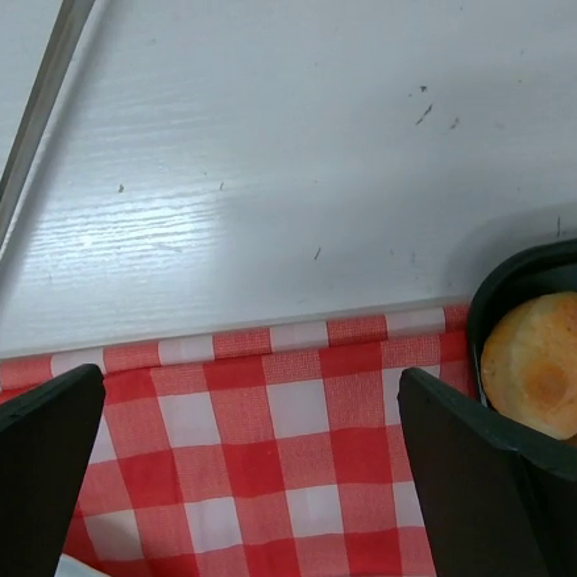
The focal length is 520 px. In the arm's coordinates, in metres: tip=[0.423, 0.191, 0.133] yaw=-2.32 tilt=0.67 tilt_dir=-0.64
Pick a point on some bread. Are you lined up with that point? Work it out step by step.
Bread: at (551, 356)
Going straight down, the gripper lands at: (277, 304)
Error right in the picture ≈ 0.116 m
Error up in the picture ≈ -0.011 m
Picture right, in the arm's axes = (cos(yaw), sin(yaw)) = (cos(-2.32), sin(-2.32)) = (-0.681, -0.732)
Picture up, in the arm's axes = (-sin(yaw), cos(yaw)) = (0.732, -0.681)
Move = error right * picture right + error up * picture up = 0.116 * (-0.681, -0.732) + (-0.011) * (0.732, -0.681) = (-0.087, -0.077) m
Goal = tip + move = (0.423, 0.191) + (-0.087, -0.077) = (0.336, 0.114) m
Length of the move = sqrt((-0.087)^2 + (-0.077)^2) = 0.116 m
Lined up (within 0.02 m)? 0.116 >= 0.02, so no
